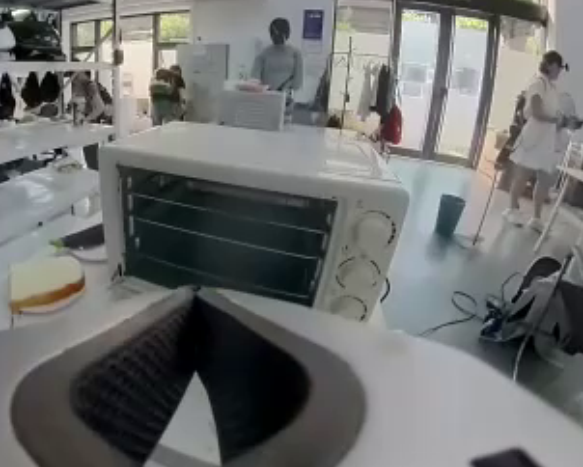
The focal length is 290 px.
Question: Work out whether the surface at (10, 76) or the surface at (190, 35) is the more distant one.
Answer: The surface at (190, 35), by depth.

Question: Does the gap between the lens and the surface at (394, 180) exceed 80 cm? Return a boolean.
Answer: false

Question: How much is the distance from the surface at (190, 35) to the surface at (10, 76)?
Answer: My estimate is 380 cm.

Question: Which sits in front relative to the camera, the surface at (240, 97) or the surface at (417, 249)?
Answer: It looks like the surface at (240, 97) is nearer.

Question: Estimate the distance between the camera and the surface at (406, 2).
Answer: Close to 366 cm.

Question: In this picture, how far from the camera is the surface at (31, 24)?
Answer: Somewhere near 81 cm.

